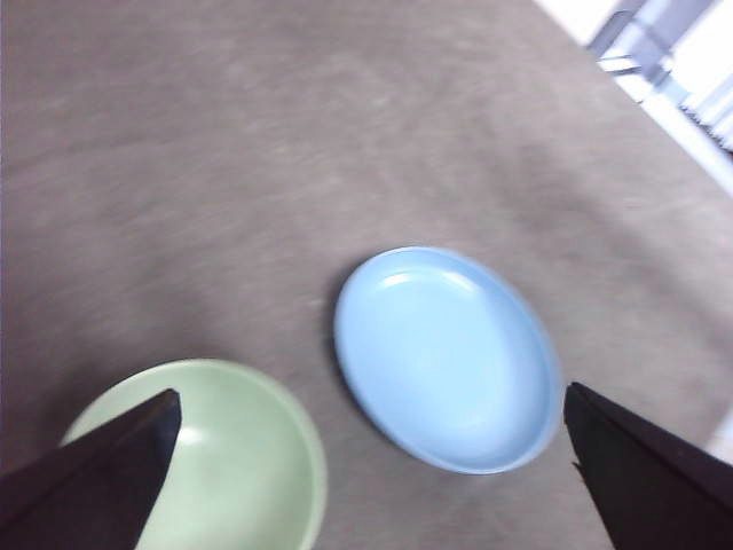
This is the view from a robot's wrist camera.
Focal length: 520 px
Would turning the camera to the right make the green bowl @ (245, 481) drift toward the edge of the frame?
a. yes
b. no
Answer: a
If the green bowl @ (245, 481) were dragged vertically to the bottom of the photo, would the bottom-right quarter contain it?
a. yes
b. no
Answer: b
